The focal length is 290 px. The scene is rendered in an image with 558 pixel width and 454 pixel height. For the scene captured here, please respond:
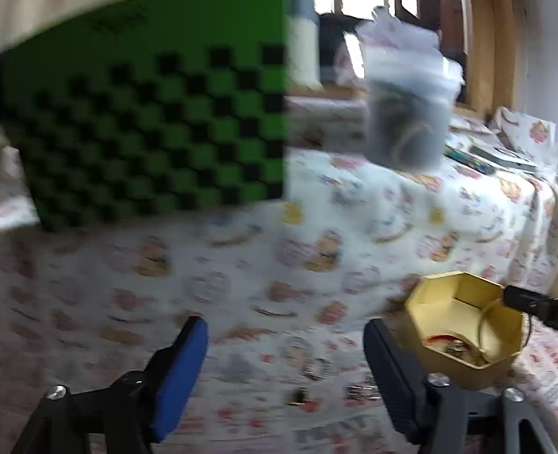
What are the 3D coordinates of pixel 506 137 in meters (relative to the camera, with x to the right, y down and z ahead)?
(0.350, -0.147, 0.321)

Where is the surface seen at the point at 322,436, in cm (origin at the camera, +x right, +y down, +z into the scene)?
(3.2, 15.0, 16.3)

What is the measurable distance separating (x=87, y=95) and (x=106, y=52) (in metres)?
0.025

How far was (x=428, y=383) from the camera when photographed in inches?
2.74

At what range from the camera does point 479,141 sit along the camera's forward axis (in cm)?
32.1

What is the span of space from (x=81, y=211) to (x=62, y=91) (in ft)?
0.251

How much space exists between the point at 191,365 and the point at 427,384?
3.13 inches

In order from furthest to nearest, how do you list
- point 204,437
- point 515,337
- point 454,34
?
point 454,34
point 515,337
point 204,437

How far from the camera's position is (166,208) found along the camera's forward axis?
0.161 metres

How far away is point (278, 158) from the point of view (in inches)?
6.29

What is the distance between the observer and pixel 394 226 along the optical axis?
22.7 cm

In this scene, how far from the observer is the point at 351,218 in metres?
0.214

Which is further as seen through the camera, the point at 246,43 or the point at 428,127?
the point at 428,127

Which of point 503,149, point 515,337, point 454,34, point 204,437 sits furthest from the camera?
point 454,34

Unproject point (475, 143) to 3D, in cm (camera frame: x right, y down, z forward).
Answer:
(27.3, -12.3, 31.8)

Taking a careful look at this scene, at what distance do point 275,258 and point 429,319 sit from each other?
0.178 metres

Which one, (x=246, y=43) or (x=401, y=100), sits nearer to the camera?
(x=246, y=43)

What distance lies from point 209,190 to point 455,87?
0.221 meters

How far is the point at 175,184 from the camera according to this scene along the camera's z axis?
155 mm

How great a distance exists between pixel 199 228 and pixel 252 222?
0.037 metres

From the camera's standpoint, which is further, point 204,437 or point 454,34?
point 454,34

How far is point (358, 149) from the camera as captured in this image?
0.917 ft

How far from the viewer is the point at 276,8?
0.377 ft
